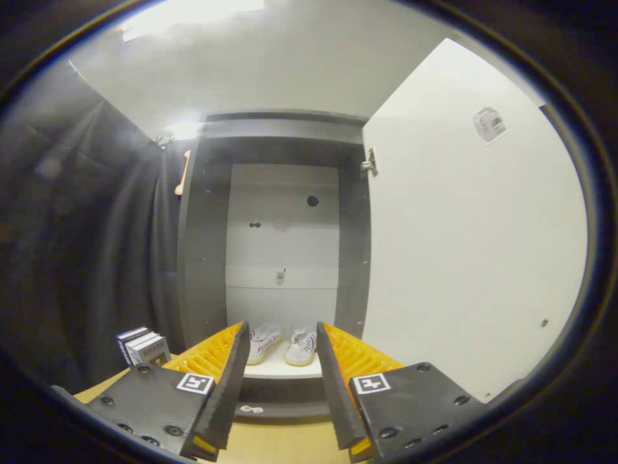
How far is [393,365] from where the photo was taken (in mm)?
81

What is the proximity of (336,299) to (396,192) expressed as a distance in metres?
0.448

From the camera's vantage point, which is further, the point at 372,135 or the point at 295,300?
the point at 295,300

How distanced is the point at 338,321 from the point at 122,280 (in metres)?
0.907

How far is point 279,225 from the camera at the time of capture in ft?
2.086

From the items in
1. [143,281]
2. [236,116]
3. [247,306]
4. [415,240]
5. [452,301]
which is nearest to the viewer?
[452,301]

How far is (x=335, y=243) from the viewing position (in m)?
0.654

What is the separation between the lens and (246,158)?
0.555 metres

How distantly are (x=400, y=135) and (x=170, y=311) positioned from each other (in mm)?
1157

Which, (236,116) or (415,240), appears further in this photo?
(236,116)

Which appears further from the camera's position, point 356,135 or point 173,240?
point 173,240

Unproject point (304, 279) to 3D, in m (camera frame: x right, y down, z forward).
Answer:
(-0.011, 0.164, 0.625)

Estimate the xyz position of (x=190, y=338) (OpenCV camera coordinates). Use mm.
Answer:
(-210, 218, 289)

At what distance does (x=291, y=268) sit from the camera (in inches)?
24.55

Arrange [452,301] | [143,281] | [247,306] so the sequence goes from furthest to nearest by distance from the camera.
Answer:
[143,281], [247,306], [452,301]

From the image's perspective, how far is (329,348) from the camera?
104 millimetres

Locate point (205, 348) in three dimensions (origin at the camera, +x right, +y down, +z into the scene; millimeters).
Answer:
(-58, 77, 94)

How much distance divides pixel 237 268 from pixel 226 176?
31.6 cm

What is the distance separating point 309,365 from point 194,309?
27.7 cm

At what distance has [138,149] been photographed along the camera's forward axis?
71.5 cm

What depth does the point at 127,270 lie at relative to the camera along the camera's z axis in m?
0.672

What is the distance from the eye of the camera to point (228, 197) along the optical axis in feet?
1.992

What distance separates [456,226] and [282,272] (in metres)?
0.512
